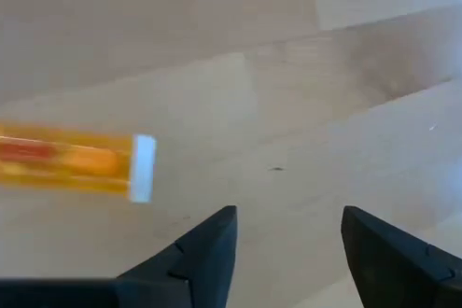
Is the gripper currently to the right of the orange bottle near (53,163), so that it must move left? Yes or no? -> Yes
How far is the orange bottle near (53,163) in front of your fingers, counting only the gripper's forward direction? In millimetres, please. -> Estimated 7 mm.
